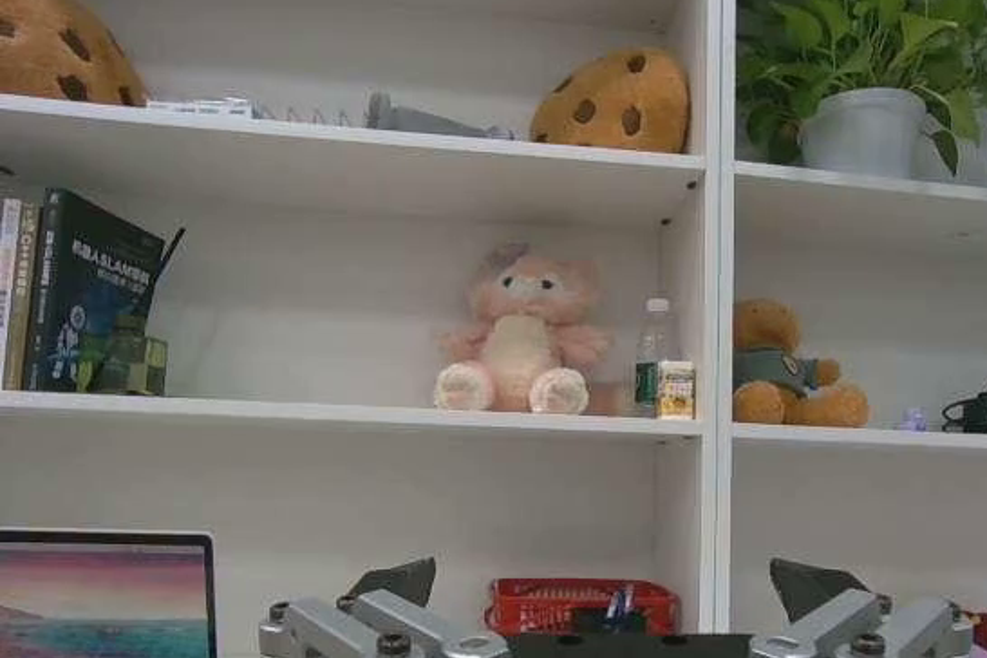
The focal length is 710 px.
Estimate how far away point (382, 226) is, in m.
1.091
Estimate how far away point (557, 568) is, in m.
1.084
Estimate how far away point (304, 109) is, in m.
1.090
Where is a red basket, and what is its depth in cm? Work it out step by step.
Position in the image: (528, 604)
Edge pixels: (490, 606), (676, 606)
Size in the image = 676 - 490 = 186 px
True size ≈ 24.3 cm
Depth = focal length × true size / size in the image = 710 × 24.3 / 186 = 92.8 cm
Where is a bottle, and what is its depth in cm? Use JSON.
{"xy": [657, 340], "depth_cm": 98.9}
